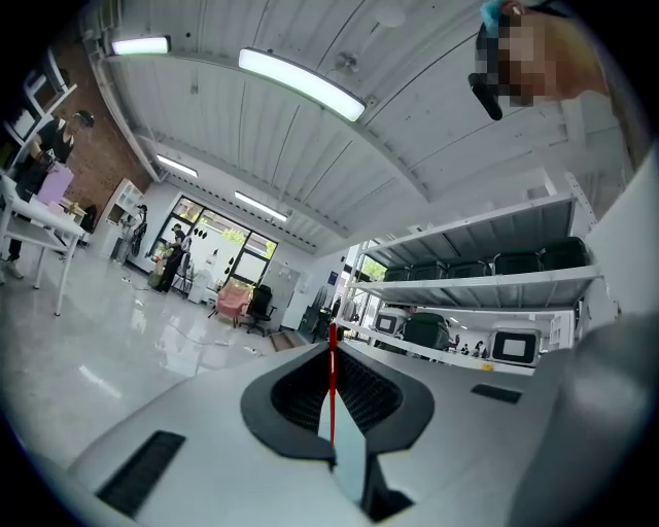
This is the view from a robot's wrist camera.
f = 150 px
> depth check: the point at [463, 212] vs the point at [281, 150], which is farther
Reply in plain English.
I'd go with the point at [281, 150].
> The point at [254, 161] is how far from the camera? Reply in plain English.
7.2 feet from the camera.
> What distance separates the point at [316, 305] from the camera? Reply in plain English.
Its depth is about 7.3 feet.
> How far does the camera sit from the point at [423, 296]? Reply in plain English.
About 4.1 feet from the camera.
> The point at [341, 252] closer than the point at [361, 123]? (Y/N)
N.
